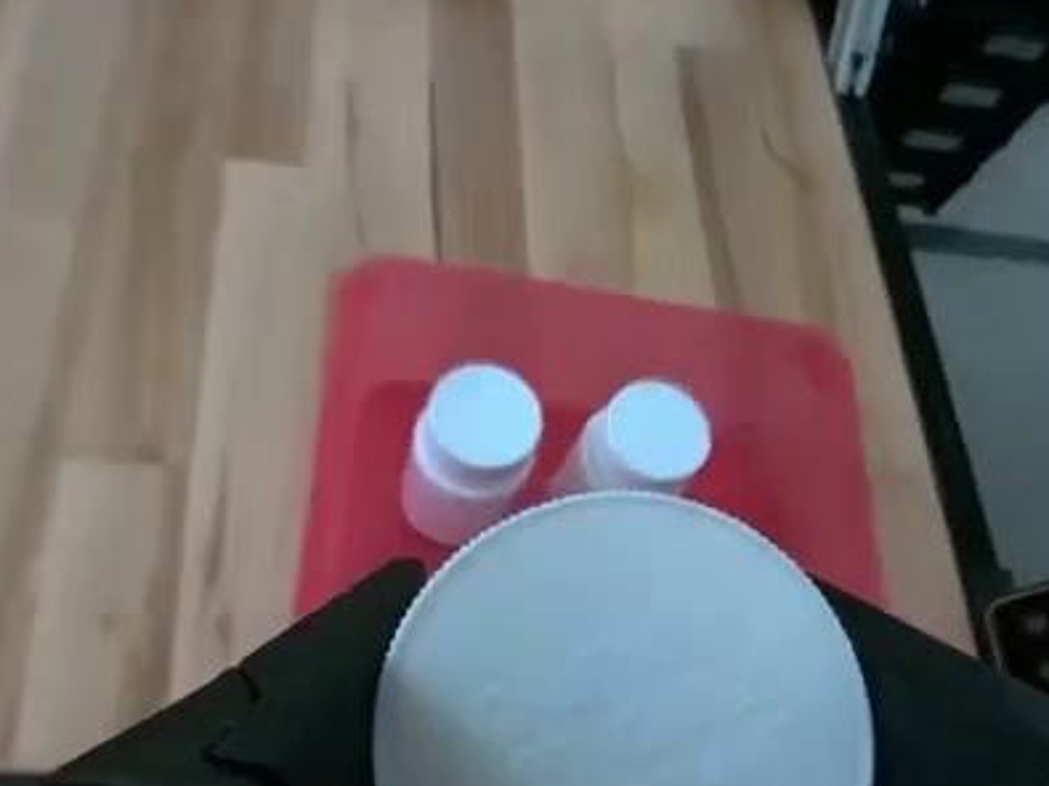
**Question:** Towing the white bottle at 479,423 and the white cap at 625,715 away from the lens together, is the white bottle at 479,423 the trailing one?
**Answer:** No

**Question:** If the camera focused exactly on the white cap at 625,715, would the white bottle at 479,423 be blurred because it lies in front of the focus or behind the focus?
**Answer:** Behind the focus

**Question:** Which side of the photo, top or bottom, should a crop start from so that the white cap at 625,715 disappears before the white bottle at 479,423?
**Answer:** Bottom

